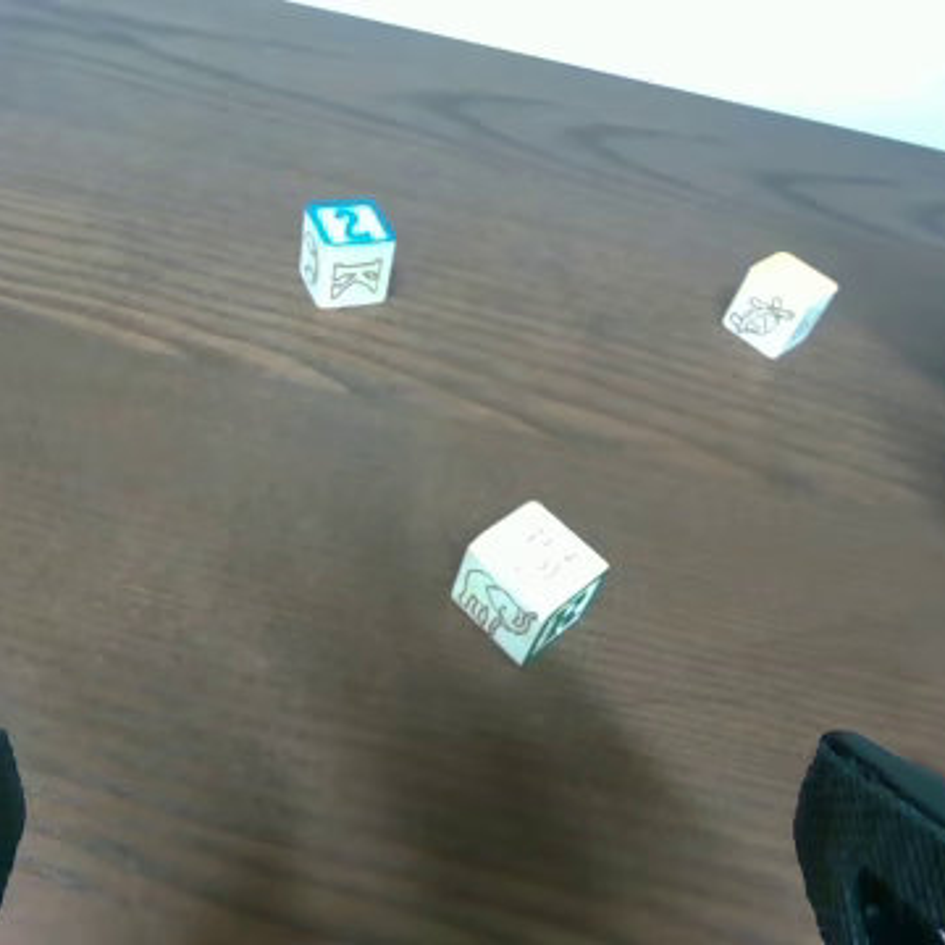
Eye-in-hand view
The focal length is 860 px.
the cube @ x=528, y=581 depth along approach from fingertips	0.127 m
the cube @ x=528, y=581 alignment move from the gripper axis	right: 0.035 m and down: 0.057 m
